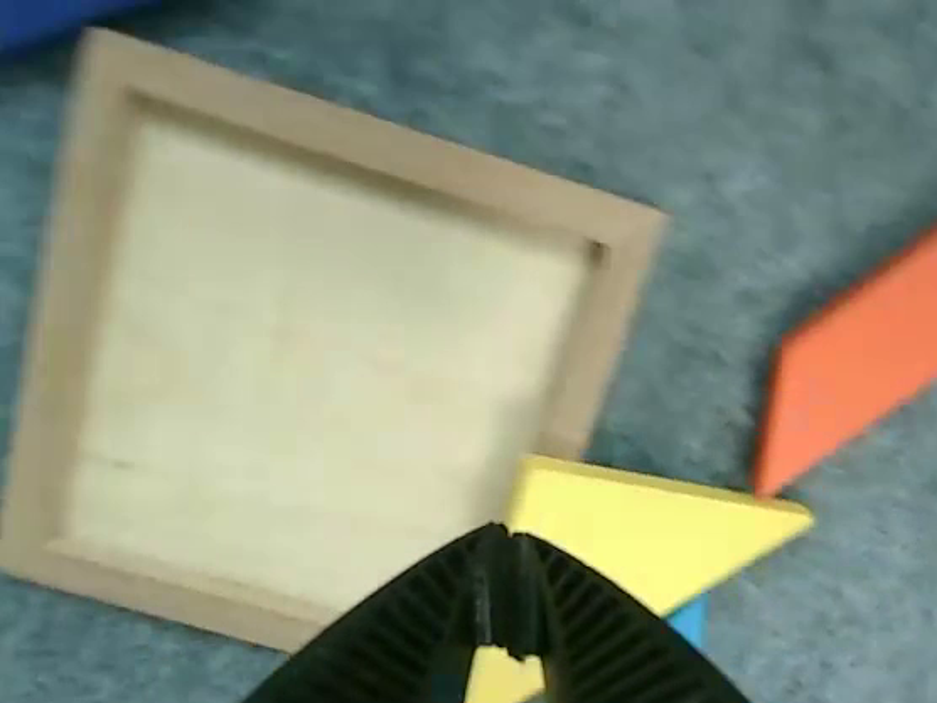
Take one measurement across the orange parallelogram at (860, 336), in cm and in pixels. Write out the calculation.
Physical size ≈ 2.8 cm
Edge pixels: (833, 298), (908, 402)
Apparent size = √((908 - 833)² + (402 - 298)²) = 128 px
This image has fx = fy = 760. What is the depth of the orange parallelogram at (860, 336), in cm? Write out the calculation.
Distance from the camera = focal length × physical size / apparent size = 760 × 2.8 / 128 = 16.6 cm
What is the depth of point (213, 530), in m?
0.179
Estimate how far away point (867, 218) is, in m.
0.162
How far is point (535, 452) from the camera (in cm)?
16.7
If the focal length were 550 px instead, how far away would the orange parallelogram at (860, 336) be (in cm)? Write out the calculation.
Distance from the camera = focal length × physical size / apparent size = 550 × 2.8 / 128 = 12.0 cm
